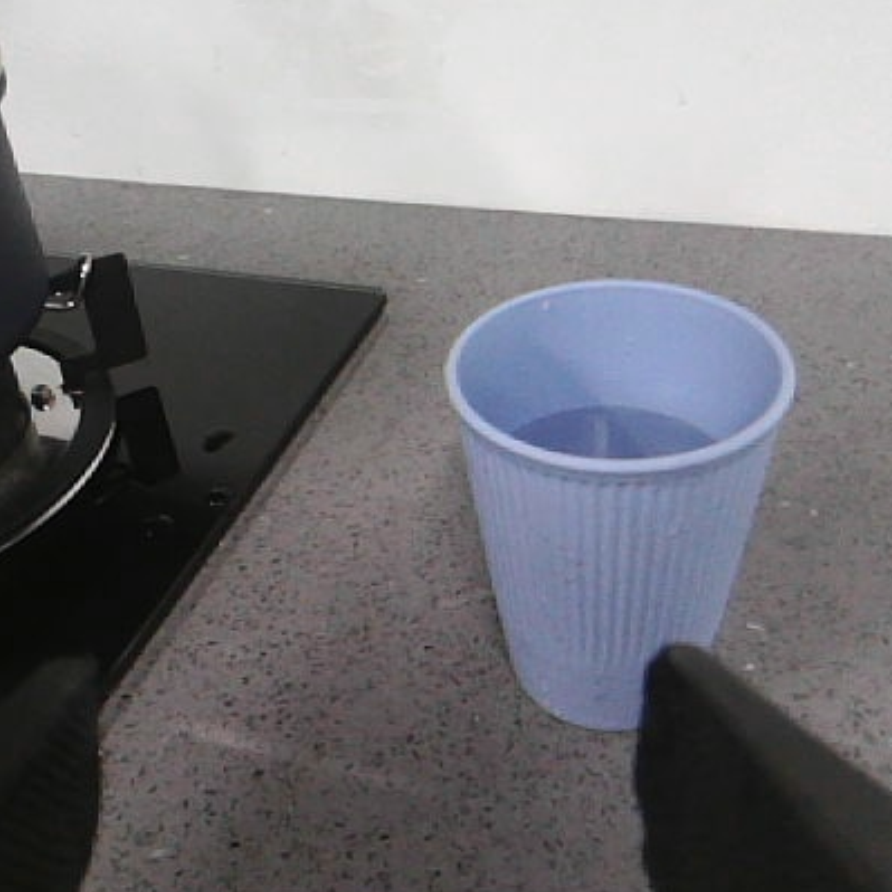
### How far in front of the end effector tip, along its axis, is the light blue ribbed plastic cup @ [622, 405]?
about 19.5 cm

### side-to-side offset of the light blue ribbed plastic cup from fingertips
7.2 cm right

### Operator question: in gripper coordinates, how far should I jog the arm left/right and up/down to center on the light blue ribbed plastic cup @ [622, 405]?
7.2 cm right, then 3.1 cm down

